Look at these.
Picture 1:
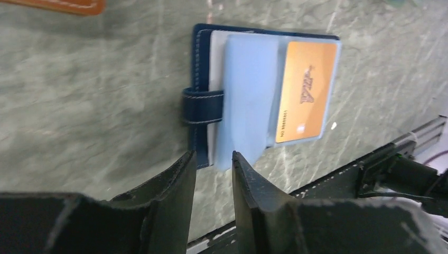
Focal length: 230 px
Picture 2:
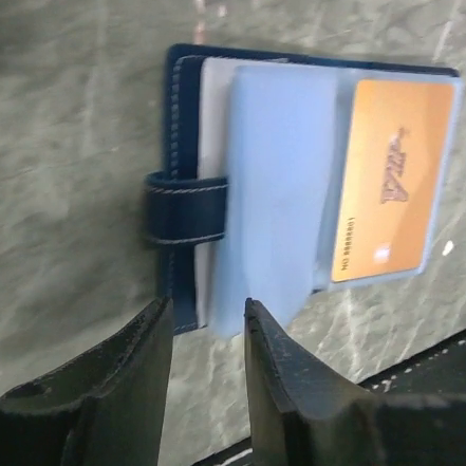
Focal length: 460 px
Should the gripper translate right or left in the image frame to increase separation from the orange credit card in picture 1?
left
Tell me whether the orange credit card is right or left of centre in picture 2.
right
